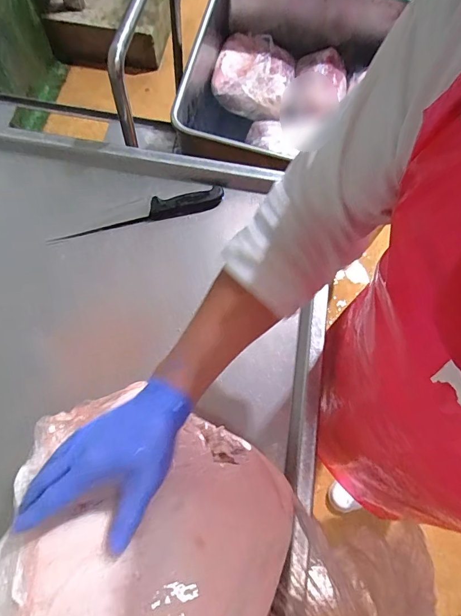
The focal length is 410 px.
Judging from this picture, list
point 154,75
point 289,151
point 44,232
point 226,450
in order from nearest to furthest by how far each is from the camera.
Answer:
point 226,450 < point 44,232 < point 289,151 < point 154,75

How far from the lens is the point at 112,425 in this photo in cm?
41.9

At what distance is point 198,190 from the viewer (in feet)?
2.446

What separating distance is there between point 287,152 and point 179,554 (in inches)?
42.33

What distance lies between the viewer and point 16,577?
0.402m

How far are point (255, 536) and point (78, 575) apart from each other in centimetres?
17.6

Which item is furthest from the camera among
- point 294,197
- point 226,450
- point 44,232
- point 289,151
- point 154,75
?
point 154,75

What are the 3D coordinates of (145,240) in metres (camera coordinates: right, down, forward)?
(-0.153, -0.125, 0.748)

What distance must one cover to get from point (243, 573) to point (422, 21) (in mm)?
499

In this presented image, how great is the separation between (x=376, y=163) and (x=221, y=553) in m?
0.398

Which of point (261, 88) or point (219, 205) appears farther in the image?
point (261, 88)

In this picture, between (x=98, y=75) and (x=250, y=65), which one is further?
(x=98, y=75)

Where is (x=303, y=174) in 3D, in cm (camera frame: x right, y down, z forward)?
(6.8, -12.5, 37.2)

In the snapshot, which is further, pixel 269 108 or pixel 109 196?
pixel 269 108

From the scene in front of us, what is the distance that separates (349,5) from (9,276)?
117.3 cm

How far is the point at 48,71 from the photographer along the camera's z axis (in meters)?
1.727

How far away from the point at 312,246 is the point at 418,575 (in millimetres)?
507

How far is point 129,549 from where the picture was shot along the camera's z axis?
1.341 ft

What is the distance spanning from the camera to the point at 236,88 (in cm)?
125.9

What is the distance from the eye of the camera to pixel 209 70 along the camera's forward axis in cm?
124.4

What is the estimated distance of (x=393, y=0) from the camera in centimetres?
110.4

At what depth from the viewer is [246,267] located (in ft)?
1.293

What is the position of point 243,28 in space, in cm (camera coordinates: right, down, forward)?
(4.0, -90.3, 126.4)
